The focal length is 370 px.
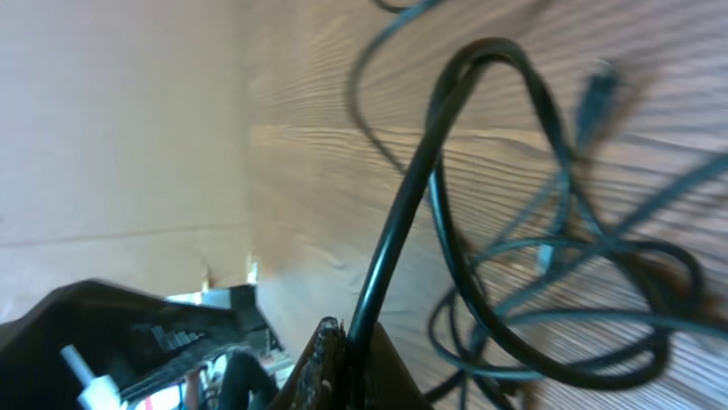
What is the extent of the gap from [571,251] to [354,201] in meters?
0.246

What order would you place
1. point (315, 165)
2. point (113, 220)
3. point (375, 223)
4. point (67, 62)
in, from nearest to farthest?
point (375, 223) → point (315, 165) → point (67, 62) → point (113, 220)

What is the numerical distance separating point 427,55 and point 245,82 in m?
0.602

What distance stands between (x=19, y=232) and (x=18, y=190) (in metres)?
0.076

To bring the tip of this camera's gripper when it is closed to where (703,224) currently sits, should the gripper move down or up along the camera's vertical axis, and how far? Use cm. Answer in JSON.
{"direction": "up", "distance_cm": 2.6}

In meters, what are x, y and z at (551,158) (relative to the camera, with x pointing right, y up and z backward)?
(0.107, 0.025, -0.207)

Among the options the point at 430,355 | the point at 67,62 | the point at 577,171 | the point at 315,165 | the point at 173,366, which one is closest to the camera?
the point at 173,366

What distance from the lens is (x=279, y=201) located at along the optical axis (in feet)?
2.156

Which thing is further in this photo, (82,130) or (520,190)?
(82,130)

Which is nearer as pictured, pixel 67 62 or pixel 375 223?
pixel 375 223

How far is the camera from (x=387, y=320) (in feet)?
1.239

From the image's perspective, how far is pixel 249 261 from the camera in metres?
0.871

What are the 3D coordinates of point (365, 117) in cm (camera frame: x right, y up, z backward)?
(0.5, 8.6, -37.7)

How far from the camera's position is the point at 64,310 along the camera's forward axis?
6.21 inches

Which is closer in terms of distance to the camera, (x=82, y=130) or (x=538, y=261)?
(x=538, y=261)

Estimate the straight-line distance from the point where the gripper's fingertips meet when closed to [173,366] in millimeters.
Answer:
123

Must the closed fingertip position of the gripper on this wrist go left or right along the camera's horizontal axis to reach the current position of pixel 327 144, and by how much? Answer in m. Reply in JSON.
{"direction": "left", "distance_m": 0.042}

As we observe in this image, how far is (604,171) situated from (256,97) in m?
0.669

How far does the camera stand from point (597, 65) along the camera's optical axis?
181 millimetres

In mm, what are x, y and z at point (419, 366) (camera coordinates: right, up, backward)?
(53, -149, -335)

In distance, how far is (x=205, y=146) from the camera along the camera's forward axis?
0.779 meters

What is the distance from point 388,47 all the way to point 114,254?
69.4cm

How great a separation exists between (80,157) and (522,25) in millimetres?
767

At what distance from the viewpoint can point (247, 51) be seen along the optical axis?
0.761 meters

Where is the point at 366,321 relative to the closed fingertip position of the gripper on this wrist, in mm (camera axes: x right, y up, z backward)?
(1, 10, 17)

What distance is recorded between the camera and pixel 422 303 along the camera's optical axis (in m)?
0.323

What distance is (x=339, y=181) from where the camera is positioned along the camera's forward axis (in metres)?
0.443
